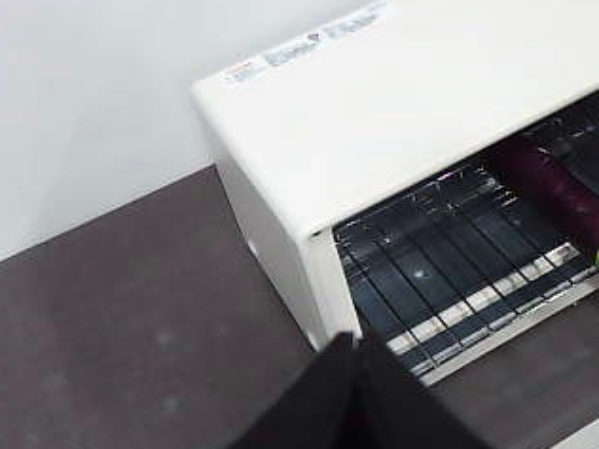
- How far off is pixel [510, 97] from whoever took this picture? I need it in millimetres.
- roughly 562 millimetres
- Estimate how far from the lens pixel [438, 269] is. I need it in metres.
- roughly 0.698 metres
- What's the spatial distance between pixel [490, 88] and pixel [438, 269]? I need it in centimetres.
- roughly 18.1 centimetres
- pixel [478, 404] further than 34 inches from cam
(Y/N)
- N
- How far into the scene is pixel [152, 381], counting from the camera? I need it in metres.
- roughly 0.738 metres
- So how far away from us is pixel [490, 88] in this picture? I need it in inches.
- roughly 22.6 inches
